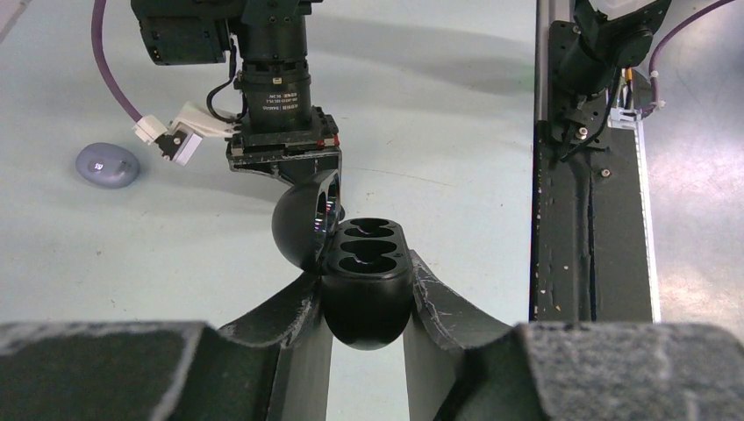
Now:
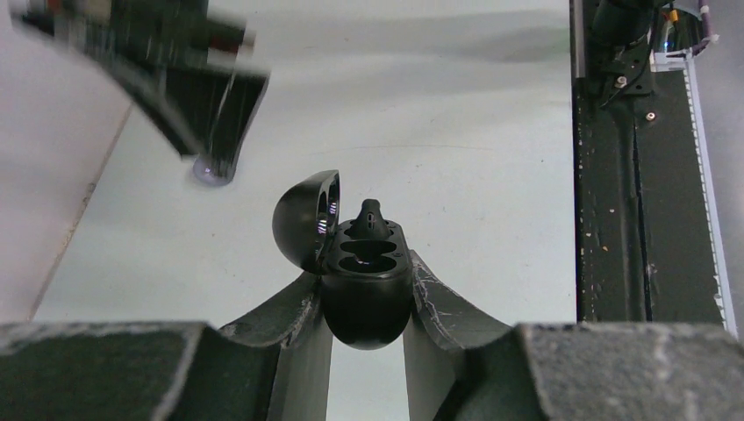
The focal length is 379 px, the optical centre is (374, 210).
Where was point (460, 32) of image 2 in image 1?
[424, 46]
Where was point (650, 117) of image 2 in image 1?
[605, 173]
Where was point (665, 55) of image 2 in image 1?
[619, 112]
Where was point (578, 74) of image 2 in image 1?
[540, 117]
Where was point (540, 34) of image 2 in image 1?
[506, 66]
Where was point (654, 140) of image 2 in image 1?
[607, 198]
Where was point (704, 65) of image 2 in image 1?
[651, 128]
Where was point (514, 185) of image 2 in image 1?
[471, 229]
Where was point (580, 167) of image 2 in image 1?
[538, 216]
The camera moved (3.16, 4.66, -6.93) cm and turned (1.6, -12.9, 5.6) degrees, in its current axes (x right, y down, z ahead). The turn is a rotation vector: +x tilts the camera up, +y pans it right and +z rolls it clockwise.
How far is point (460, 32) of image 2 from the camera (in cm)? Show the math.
Match in image 1: (424, 46)
Lens distortion: small
Corrected for the turn = (424, 46) rotated by (-1.6, 12.9, -5.6) degrees = (497, 42)
Disparity in x = 497 − 460 = 37 px
Pixels from centre = 497 − 374 = 123 px
Depth = (focal length × move right − pixels from centre × move ahead) / disparity = (379 × 3.16 − 123 × (-6.93)) / 37 = (1197.64 − (-852.39)) / 37 = 2050.03 / 37 = 55.4 cm
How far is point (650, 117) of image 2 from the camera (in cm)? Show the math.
Match in image 1: (605, 173)
Lens distortion: small
Corrected for the turn = (605, 173) rotated by (-1.6, 12.9, -5.6) degrees = (736, 146)
Disparity in x = 736 − 650 = 86 px
Pixels from centre = 736 − 374 = 362 px
Depth = (focal length × move right − pixels from centre × move ahead) / disparity = (379 × 3.16 − 362 × (-6.93)) / 86 = (1197.64 − (-2508.66)) / 86 = 3706.3 / 86 = 43.1 cm
